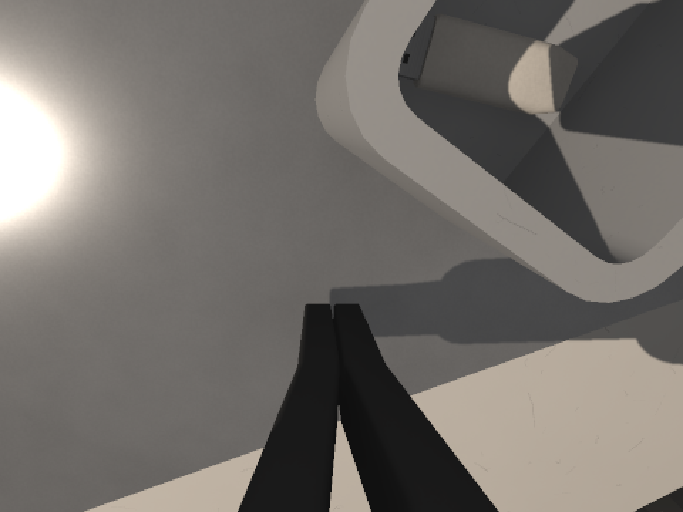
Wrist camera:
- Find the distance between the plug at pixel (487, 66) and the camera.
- 98 millimetres.
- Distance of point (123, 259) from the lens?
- 110 millimetres.
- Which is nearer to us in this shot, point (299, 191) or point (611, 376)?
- Point (299, 191).
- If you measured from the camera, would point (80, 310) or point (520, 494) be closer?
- Point (80, 310).
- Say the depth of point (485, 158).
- 113 millimetres.
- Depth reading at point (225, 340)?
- 124 millimetres.
